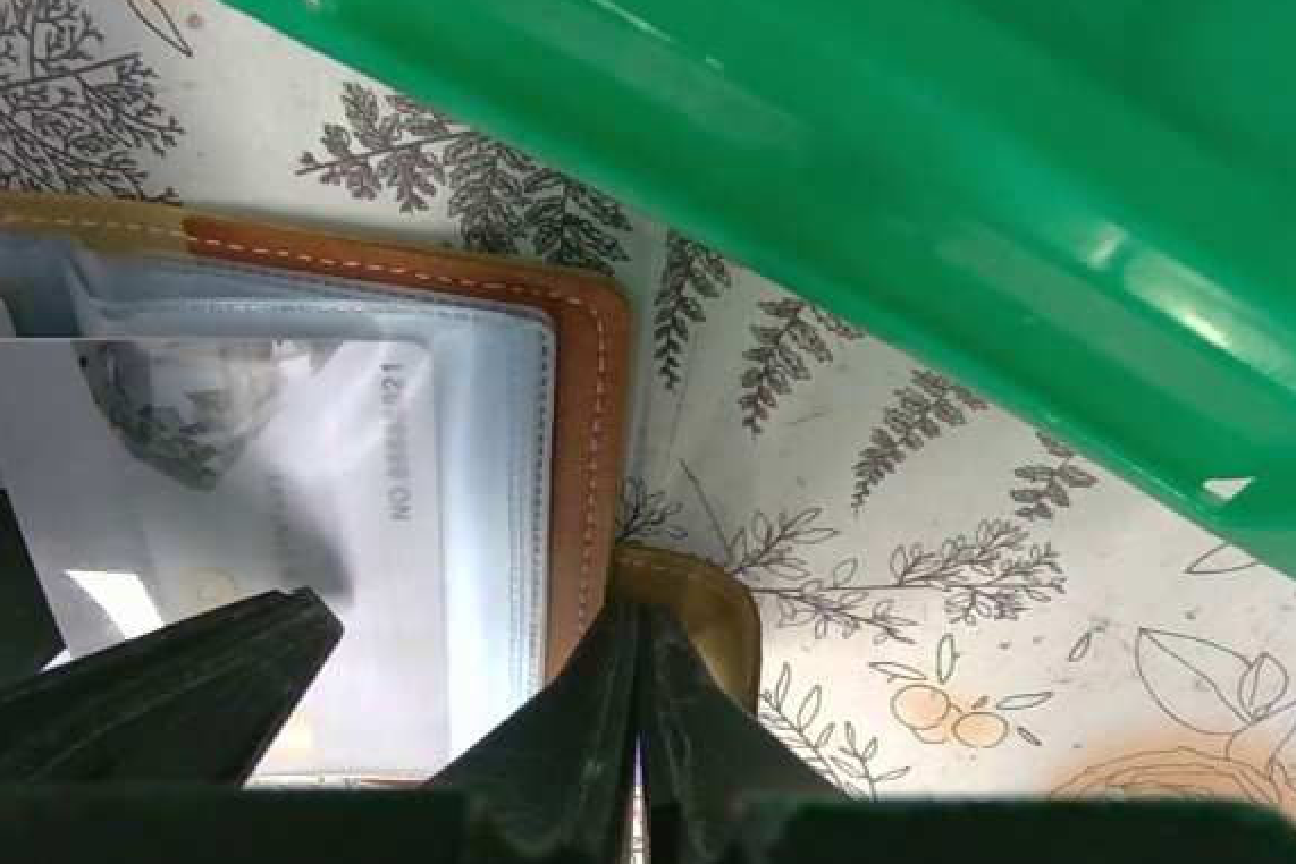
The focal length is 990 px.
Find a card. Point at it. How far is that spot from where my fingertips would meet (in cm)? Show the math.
Where the fingertips would meet: pixel (637, 626), depth ≈ 14.9 cm
Card: pixel (214, 461), depth ≈ 12.9 cm
Forward = object depth − fingertip depth = 12.9 − 14.9 = -2.0 cm
Right of the fingertips ≈ -5.6 cm
Down from the fingertips ≈ -2.4 cm
Distance = √(forward² + right² + down²) = √((-2.0)² + (-5.6)² + (-2.4)²) = 6.4 cm
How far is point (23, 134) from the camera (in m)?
0.12
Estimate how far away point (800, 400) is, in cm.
12.7
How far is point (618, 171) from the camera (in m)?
0.08
